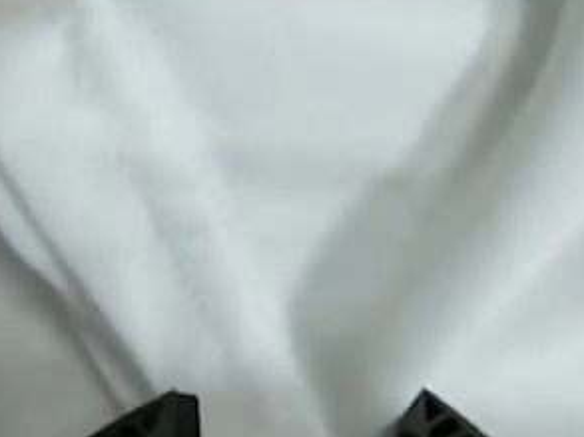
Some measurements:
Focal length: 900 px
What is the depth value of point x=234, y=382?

14.5 centimetres

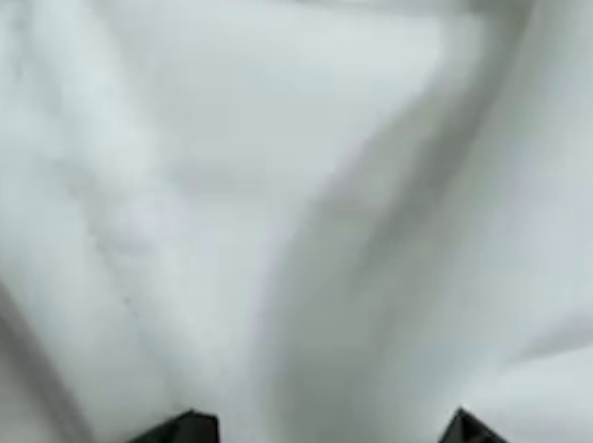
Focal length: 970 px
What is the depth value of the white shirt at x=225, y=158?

12.7 centimetres

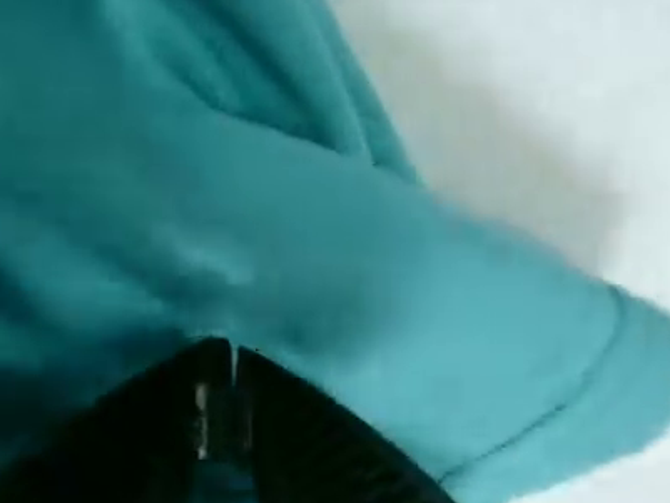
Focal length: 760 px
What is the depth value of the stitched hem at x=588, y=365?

14.2 centimetres

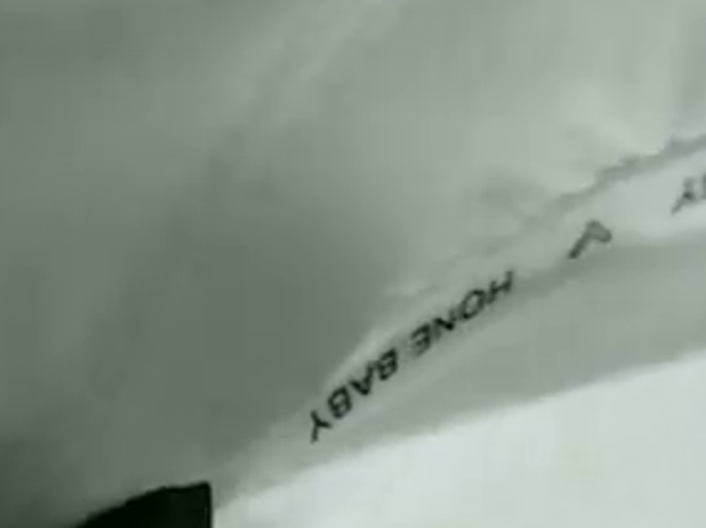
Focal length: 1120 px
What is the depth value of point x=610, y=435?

16.3 centimetres

